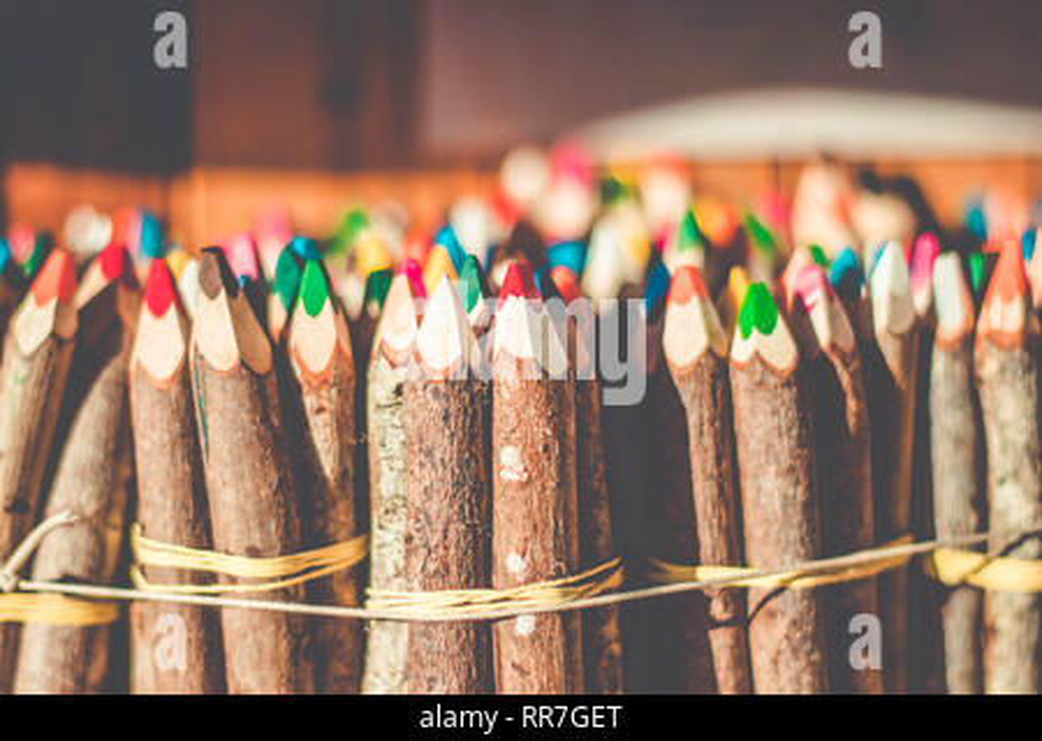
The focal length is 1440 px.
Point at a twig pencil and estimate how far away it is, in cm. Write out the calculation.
Position in the image: (89, 482)
Edge pixels: (61, 691), (116, 246)
Size in pixels = sqrt((116 - 61)^2 + (691 - 246)^2) = 448 px
Real size: about 6.7 cm
Distance from the camera = focal length * real size / size in pixels = 1440 * 6.7 / 448 = 21.5 cm
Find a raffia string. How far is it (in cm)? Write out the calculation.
Position in the image: (783, 577)
Edge pixels: (644, 577), (913, 554)
Size in pixels = sqrt((913 - 644)^2 + (577 - 554)^2) = 270 px
Real size: about 4.0 cm
Distance from the camera = focal length * real size / size in pixels = 1440 * 4.0 / 270 = 21.3 cm
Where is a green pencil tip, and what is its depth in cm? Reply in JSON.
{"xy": [288, 276], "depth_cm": 21.9}
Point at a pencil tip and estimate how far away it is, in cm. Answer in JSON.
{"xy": [1008, 276], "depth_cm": 21.6}
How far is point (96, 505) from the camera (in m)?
0.214
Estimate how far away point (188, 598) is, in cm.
20.7
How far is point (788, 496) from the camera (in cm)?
21.2
